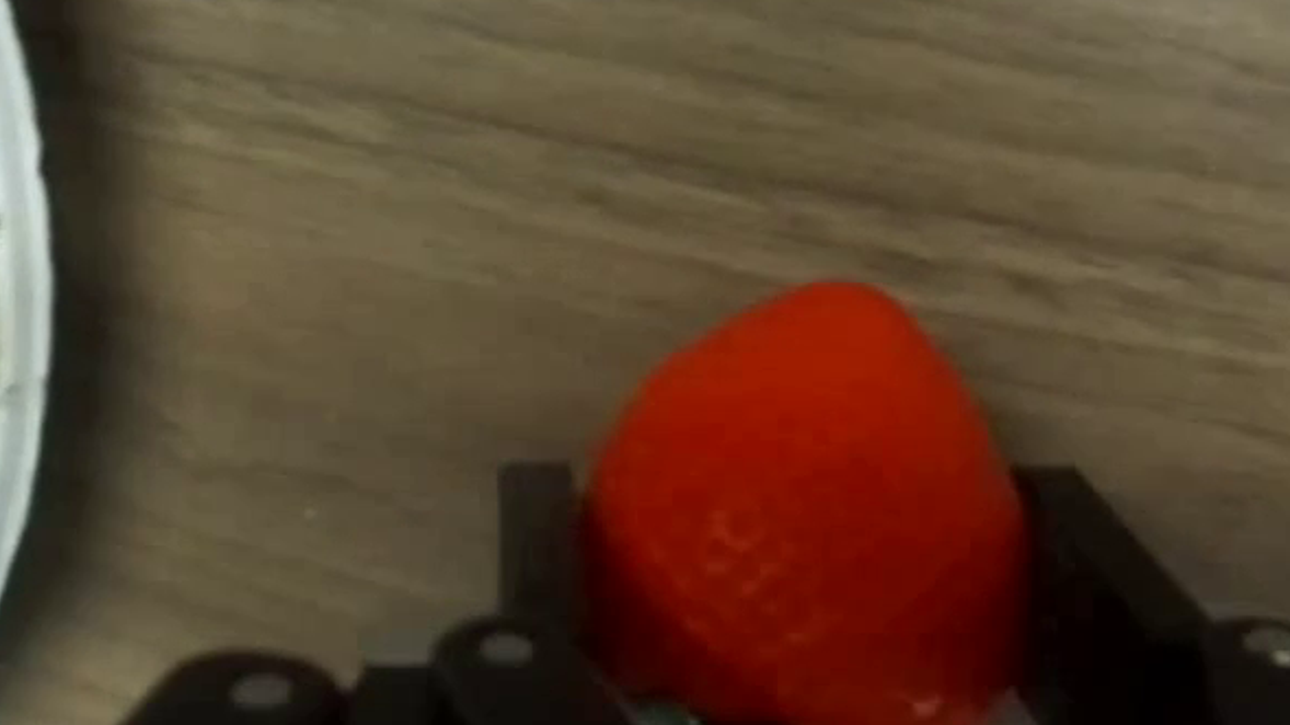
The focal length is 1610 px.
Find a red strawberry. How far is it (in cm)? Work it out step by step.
Position in the image: (804, 513)
Endpoints: (585, 516), (1021, 516)
Apparent span = 1021 − 585 = 436 px
Real span ≈ 4.1 cm
Distance from the camera = focal length × real span / apparent span = 1610 × 4.1 / 436 = 15.1 cm
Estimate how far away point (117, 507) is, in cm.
20.0
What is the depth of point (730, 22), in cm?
17.8
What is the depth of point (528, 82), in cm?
18.3
